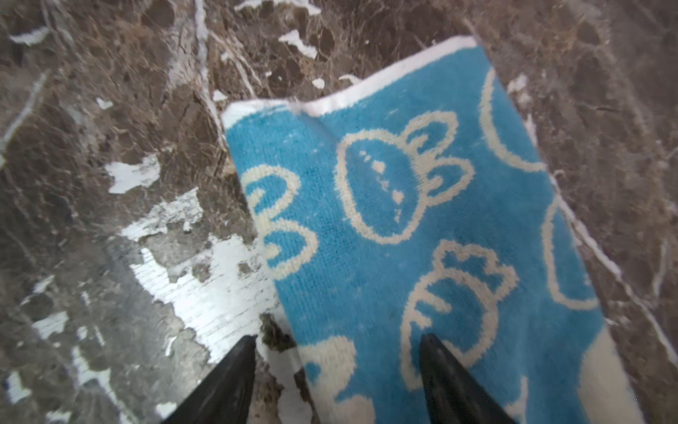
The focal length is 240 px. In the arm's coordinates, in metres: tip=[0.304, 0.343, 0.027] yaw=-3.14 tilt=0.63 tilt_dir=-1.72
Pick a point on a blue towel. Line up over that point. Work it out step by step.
Blue towel: at (413, 228)
Where the gripper would land: (334, 348)
Error right in the image ≈ 0.035 m
Error up in the image ≈ 0.045 m
Image right, in the arm's axes = (cos(yaw), sin(yaw)) = (cos(-3.14), sin(-3.14)) = (-1.000, -0.002)
Image up, in the arm's axes = (-sin(yaw), cos(yaw)) = (0.002, -1.000)
Move = error right × image right + error up × image up = 0.035 × (-1.000, -0.002) + 0.045 × (0.002, -1.000) = (-0.035, -0.045) m
New position = tip + move = (0.304, 0.343) + (-0.035, -0.045) = (0.269, 0.298) m
Length of the move = √((-0.035)² + (-0.045)²) = 0.057 m
Already lined up (within 0.02 m)? 0.057 ≥ 0.02, so no
